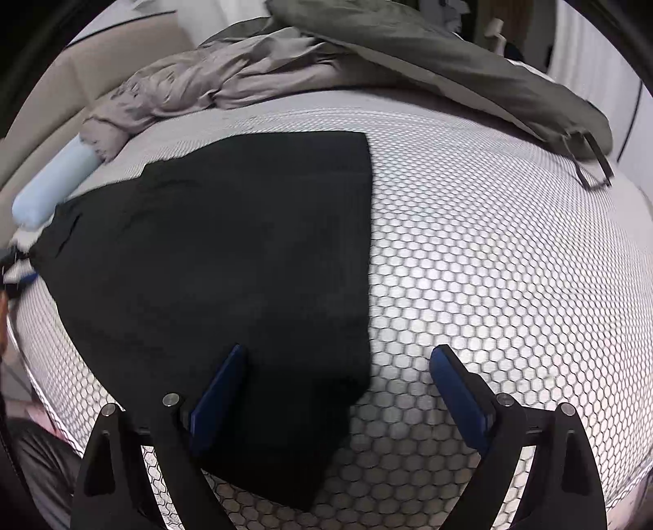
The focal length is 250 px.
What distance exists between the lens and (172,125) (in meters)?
0.505

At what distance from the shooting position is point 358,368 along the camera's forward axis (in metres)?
0.132

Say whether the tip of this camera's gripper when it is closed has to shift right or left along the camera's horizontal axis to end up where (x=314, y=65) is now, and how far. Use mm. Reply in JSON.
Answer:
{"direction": "left", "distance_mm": 55}

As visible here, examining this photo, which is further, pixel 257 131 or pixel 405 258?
pixel 257 131

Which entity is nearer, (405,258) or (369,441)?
(369,441)

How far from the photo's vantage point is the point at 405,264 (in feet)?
0.585

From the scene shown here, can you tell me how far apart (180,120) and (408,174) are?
2.278 feet

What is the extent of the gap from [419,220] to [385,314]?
0.320ft

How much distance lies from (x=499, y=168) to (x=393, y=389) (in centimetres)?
31.1

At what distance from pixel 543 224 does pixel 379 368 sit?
23.6cm

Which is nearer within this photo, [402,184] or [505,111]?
[402,184]

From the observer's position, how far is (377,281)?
17.0 cm

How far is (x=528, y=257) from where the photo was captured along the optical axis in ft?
0.580

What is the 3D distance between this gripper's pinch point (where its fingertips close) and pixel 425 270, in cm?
8.9

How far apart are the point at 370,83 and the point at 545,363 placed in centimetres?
68.5

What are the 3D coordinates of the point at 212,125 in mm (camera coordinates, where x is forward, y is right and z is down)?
(440, -281, -346)

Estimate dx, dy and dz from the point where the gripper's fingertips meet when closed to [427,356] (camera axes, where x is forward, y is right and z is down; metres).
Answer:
(0.008, 0.053, 0.010)

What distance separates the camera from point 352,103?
428mm

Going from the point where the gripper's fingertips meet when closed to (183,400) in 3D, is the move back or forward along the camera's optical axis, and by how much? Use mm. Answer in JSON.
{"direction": "back", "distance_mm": 59}

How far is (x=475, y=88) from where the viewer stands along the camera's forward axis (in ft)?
1.035

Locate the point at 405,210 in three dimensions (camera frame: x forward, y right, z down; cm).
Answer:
(21.4, 6.2, -6.1)

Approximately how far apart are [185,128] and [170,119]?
0.710 feet

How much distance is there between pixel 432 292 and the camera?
16.4cm

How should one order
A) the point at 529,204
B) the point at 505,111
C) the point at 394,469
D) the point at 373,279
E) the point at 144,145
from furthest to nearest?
1. the point at 144,145
2. the point at 505,111
3. the point at 529,204
4. the point at 373,279
5. the point at 394,469

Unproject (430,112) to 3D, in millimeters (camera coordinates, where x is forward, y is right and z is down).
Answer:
(389, 184, -325)

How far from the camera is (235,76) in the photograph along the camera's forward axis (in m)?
0.457

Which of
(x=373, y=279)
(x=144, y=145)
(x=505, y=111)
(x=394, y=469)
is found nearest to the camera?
(x=394, y=469)
